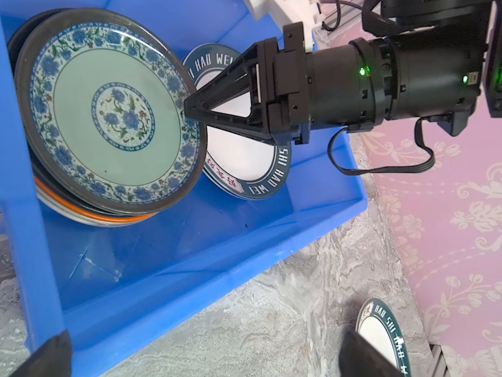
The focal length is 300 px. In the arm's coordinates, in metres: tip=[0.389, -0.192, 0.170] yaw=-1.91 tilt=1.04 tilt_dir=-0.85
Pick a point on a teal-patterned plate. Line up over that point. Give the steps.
Teal-patterned plate: pixel (102, 82)
Spot straight below the gripper: (117, 338)
Error right in the picture ~ -0.005 m
Error up in the picture ~ 0.164 m
Picture right, in the arm's axes = (cos(yaw), sin(yaw)) = (cos(-1.91), sin(-1.91)) = (-0.333, -0.943)
Picture up, in the arm's axes = (-sin(yaw), cos(yaw)) = (0.943, -0.333)
Move = error right * picture right + error up * picture up = -0.005 * (-0.333, -0.943) + 0.164 * (0.943, -0.333) = (0.156, -0.050) m
Goal = tip + move = (0.389, -0.192) + (0.156, -0.050) = (0.545, -0.242) m
Distance to move = sqrt(0.156**2 + (-0.050)**2) = 0.164 m
Lined up before the move (within 0.02 m)? 0.164 >= 0.02, so no
